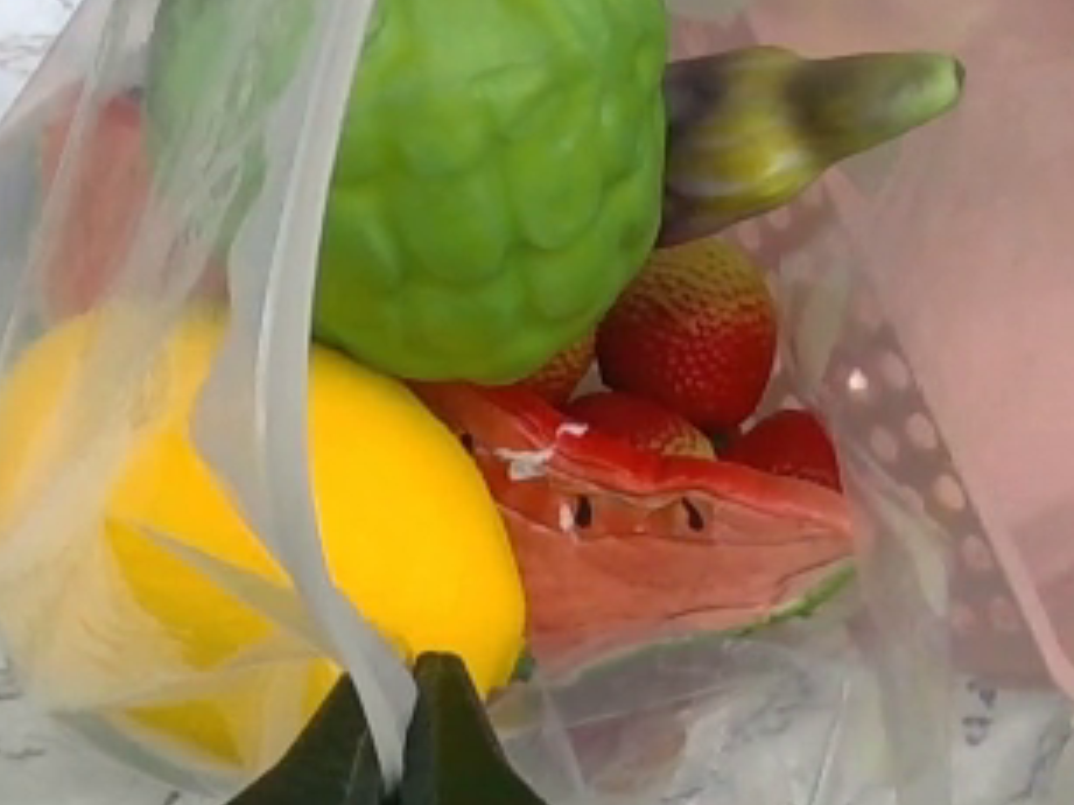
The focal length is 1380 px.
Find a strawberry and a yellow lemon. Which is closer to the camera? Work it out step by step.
Strawberry: pixel (690, 334), depth ≈ 27.7 cm
Yellow lemon: pixel (138, 603), depth ≈ 17.7 cm
Comparison: 17.7 < 27.7
Answer: yellow lemon
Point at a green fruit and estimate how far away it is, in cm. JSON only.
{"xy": [498, 190], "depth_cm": 16.7}
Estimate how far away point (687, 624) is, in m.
0.23
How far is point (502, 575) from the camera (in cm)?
19.5
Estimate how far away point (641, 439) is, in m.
0.26
